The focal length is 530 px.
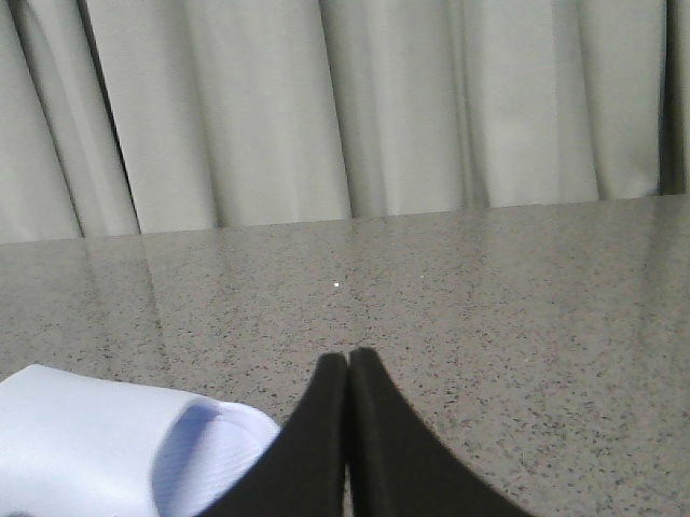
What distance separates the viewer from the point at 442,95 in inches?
24.09

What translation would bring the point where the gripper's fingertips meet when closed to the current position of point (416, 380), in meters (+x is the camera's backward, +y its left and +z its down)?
(-0.188, -0.038, 0.045)

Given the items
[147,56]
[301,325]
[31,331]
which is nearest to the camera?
[301,325]

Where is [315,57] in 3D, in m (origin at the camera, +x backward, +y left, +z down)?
(-0.593, 0.037, -0.212)

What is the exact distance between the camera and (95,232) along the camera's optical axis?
0.674m

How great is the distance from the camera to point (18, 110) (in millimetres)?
618

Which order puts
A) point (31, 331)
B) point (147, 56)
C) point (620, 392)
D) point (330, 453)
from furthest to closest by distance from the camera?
point (147, 56) > point (31, 331) > point (620, 392) > point (330, 453)

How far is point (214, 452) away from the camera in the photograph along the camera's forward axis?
247 millimetres

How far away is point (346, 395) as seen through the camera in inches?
3.64

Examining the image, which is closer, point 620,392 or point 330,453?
point 330,453

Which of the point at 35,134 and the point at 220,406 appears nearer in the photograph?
the point at 220,406

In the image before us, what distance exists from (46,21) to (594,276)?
0.616m

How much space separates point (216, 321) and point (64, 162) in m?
0.384

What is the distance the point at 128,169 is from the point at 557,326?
20.29 inches

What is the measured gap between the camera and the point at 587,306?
37.4 cm

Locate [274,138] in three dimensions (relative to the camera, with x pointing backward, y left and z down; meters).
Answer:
(-0.632, 0.089, -0.131)

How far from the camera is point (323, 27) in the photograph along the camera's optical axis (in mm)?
597

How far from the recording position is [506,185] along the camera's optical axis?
637 millimetres

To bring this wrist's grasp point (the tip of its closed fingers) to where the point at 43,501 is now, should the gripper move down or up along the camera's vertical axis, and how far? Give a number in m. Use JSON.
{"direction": "down", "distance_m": 0.063}

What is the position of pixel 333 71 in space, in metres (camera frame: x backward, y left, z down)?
(-0.612, 0.018, -0.203)

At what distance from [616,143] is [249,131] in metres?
0.437

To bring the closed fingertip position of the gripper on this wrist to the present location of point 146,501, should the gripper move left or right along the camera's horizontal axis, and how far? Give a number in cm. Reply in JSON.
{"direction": "left", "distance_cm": 7.2}

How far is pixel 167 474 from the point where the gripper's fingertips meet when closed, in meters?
0.137

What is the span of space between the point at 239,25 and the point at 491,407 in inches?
20.03

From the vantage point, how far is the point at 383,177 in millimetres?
647

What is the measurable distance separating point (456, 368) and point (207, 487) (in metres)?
0.153

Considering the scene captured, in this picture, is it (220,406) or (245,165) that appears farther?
(245,165)
